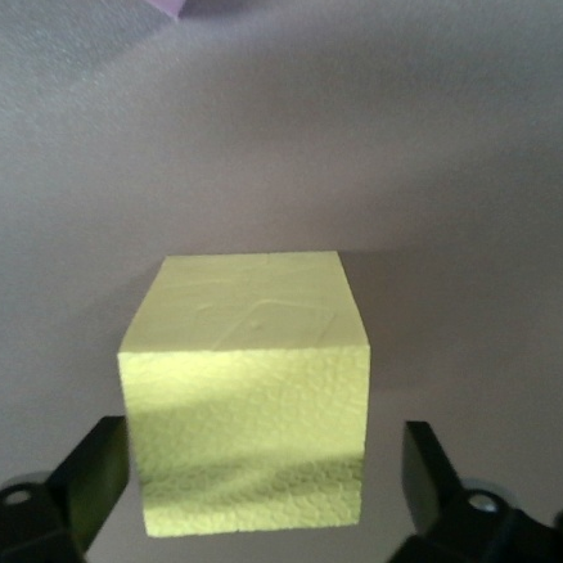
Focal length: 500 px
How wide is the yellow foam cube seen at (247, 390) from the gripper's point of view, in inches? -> 2.3 inches
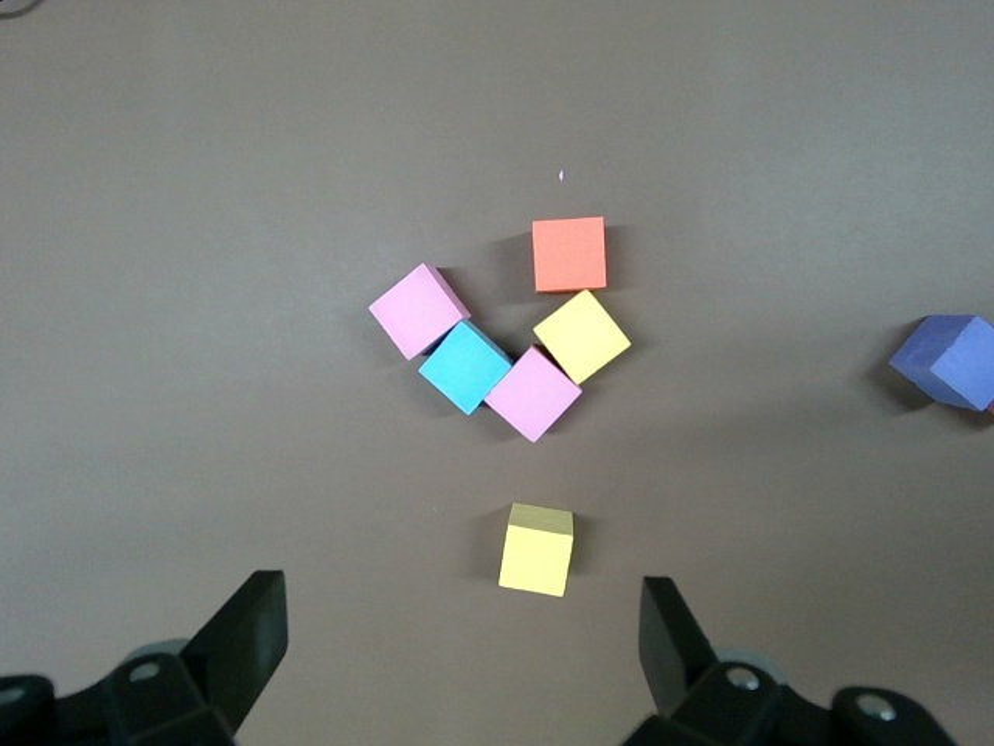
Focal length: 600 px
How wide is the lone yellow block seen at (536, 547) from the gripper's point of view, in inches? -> 2.4 inches
